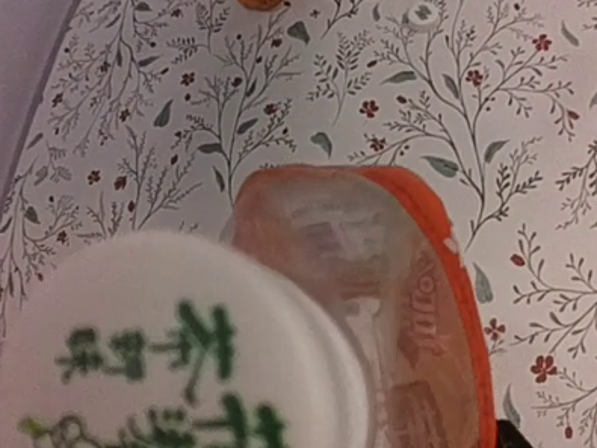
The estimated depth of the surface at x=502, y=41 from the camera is 41.3 cm.
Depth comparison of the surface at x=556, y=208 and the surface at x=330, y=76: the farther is the surface at x=330, y=76.
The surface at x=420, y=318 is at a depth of 8.6 cm.
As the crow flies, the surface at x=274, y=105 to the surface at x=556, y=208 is 26.4 cm.
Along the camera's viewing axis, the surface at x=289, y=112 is 46.0 cm out.
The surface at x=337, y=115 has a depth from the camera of 44.2 cm.
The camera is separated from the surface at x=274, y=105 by 46.8 cm.
